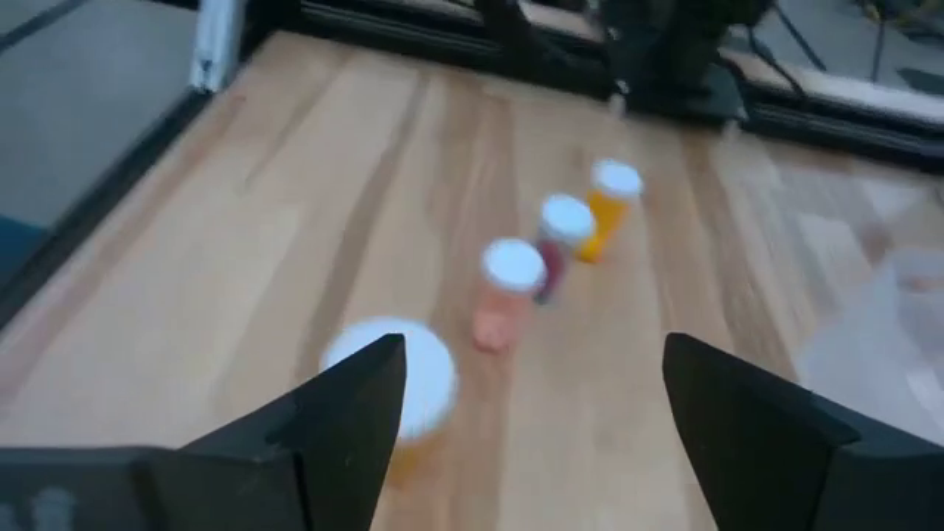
Q: Are my fingertips within 4.5 cm of the white cap at column 512, row 263?
A: no
